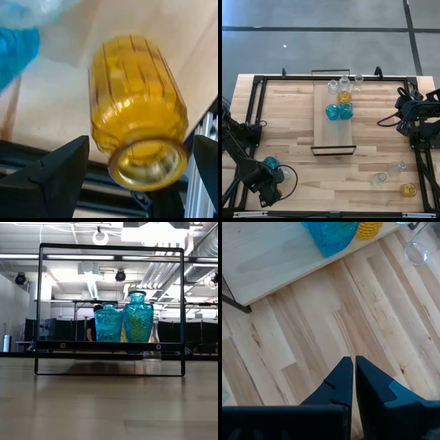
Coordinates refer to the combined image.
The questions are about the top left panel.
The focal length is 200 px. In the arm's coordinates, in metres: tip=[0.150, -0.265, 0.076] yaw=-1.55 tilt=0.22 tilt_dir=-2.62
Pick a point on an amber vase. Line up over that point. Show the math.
Amber vase: at (137, 136)
Spot straight below the gripper: (144, 144)
Offset right in the picture ≈ -0.006 m
Offset up in the picture ≈ 0.017 m
Picture right, in the arm's axes = (cos(yaw), sin(yaw)) = (cos(-1.55), sin(-1.55)) = (0.021, -1.000)
Picture up, in the arm's axes = (-sin(yaw), cos(yaw)) = (1.000, 0.021)
Move = offset right × picture right + offset up × picture up = -0.006 × (0.021, -1.000) + 0.017 × (1.000, 0.021) = (0.017, 0.006) m
Goal = tip + move = (0.150, -0.265) + (0.017, 0.006) = (0.167, -0.259) m
Distance to move = √(0.017² + 0.006²) = 0.018 m
Lined up before moving (within 0.02 m)? 0.018 < 0.02, so yes
